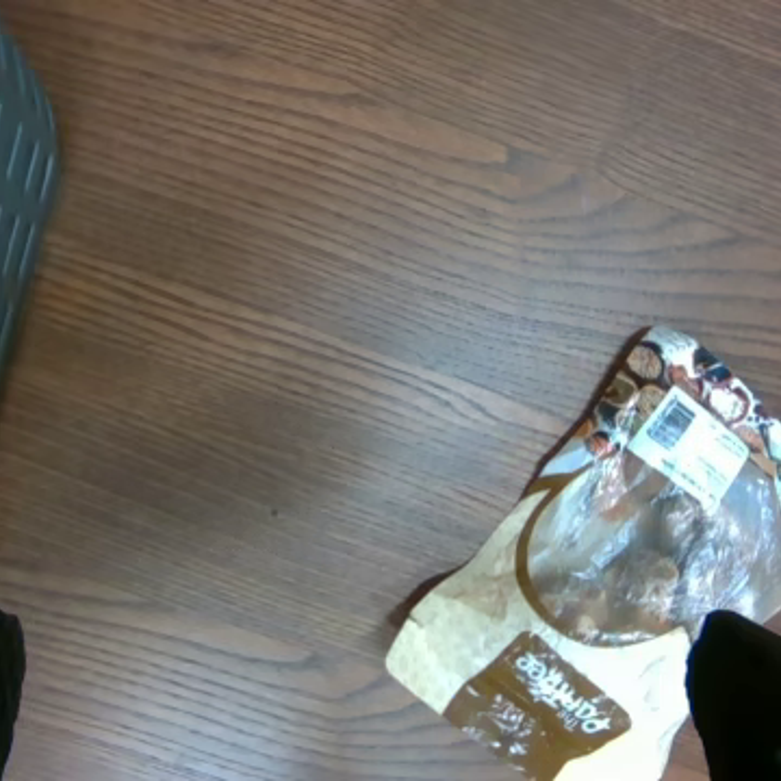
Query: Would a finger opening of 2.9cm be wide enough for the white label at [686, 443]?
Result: no
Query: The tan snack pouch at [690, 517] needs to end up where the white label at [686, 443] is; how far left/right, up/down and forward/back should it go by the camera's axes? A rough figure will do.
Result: left: 0cm, up: 4cm and forward: 0cm
